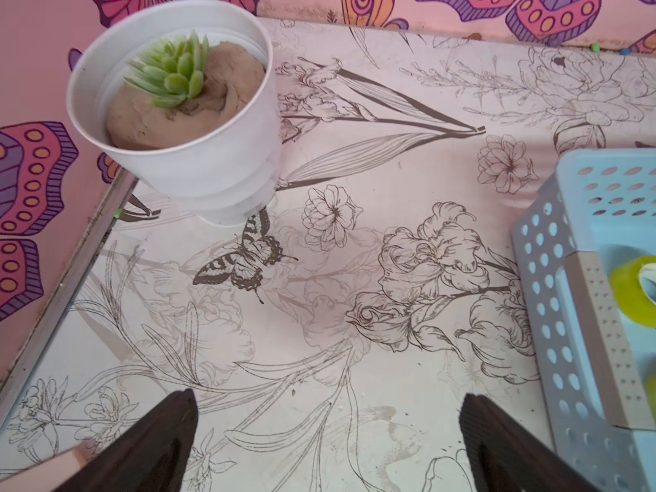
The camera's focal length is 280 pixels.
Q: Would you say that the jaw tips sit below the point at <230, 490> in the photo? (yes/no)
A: No.
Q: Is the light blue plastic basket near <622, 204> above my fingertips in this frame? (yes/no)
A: Yes.
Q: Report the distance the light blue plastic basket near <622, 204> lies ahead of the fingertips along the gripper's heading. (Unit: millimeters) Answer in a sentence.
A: Along the gripper's pointing direction, the light blue plastic basket near <622, 204> lies ahead of the fingertips by 145 millimeters.
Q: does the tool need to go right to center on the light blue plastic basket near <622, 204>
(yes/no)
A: yes
